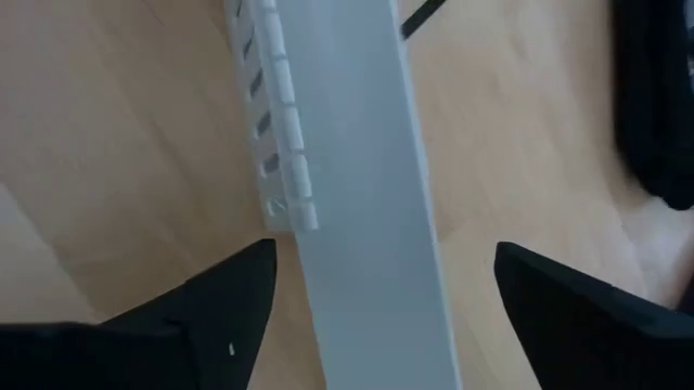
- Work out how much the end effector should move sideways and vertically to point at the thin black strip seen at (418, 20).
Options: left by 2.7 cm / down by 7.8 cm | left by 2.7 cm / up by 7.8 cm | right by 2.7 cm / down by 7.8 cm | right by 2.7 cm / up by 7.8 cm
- right by 2.7 cm / up by 7.8 cm
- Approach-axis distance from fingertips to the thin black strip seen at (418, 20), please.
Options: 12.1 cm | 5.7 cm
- 12.1 cm
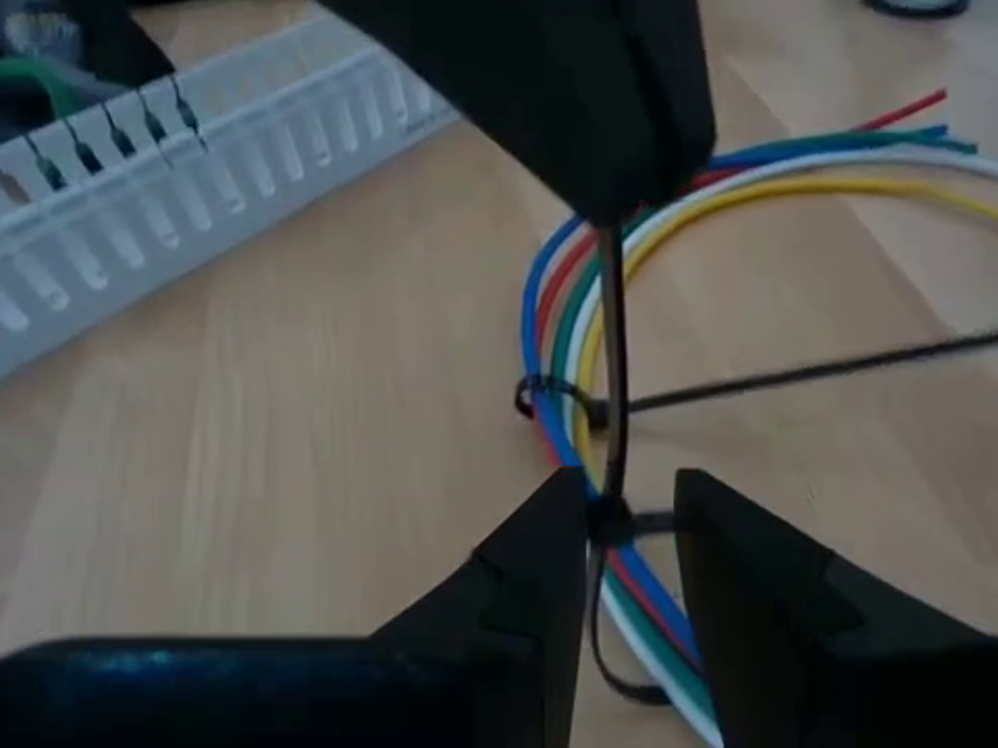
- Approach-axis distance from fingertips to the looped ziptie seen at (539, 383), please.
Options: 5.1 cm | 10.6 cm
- 10.6 cm
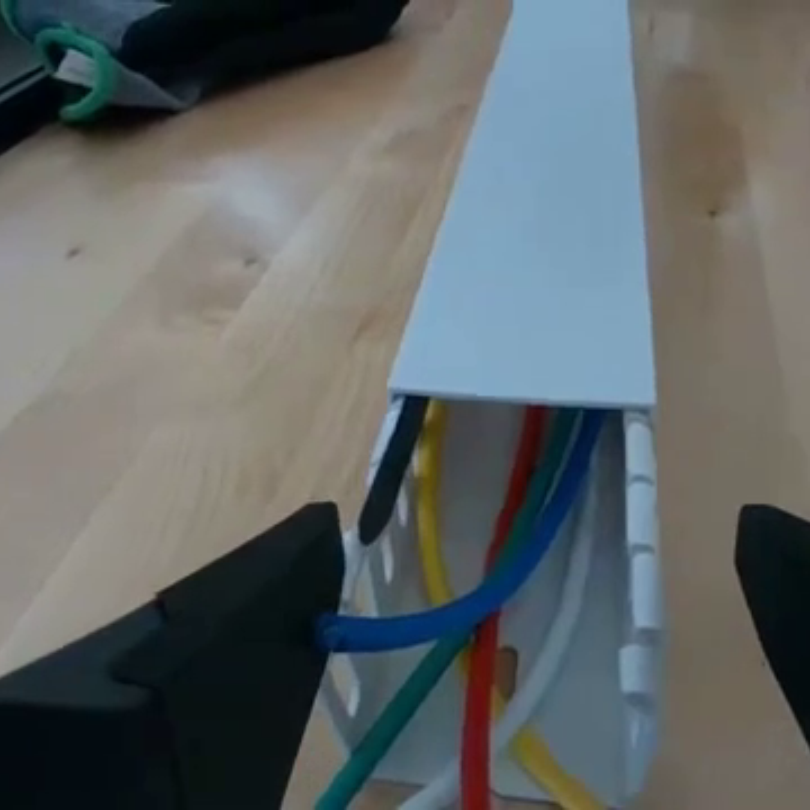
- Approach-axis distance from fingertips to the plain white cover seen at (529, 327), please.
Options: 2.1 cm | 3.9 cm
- 3.9 cm
